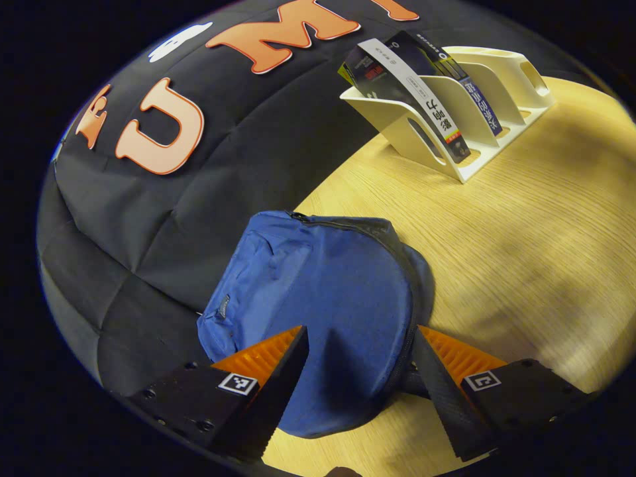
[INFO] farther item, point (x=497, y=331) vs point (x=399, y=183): point (x=399, y=183)
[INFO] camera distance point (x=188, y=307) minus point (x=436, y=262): 420 millimetres
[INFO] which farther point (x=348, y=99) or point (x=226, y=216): point (x=226, y=216)
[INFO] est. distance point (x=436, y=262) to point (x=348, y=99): 347 millimetres
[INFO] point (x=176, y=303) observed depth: 601 millimetres
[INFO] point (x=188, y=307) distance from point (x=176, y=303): 50 millimetres
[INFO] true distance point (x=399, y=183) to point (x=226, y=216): 567 millimetres
